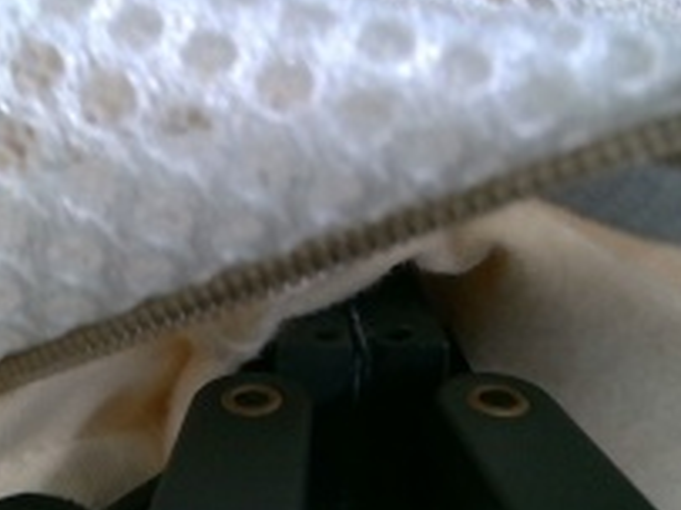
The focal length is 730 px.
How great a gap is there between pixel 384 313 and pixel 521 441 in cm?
2.6

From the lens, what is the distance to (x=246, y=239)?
6.4 centimetres

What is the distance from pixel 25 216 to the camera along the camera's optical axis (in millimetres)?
62

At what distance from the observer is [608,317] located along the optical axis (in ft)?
0.31

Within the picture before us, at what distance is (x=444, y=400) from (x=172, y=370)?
0.04m

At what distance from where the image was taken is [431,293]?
0.10m

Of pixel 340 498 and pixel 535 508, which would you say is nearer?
pixel 535 508

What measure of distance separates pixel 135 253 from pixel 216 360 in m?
0.03

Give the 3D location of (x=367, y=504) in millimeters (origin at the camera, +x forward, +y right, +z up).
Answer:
(88, 3, -30)

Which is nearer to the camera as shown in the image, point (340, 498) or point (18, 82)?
point (18, 82)

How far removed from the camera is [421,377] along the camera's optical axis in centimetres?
8.4

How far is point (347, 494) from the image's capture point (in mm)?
87

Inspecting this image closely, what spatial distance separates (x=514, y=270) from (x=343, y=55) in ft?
0.15

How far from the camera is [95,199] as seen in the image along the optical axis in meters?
0.06

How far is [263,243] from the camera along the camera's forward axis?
0.211ft

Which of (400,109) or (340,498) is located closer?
(400,109)

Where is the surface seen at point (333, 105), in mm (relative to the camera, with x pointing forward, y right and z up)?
(60, -1, 12)

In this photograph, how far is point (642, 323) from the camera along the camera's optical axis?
0.09 meters

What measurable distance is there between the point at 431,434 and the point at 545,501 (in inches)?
0.65

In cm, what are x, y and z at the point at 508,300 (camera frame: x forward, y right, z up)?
(9.6, 2.1, -0.6)
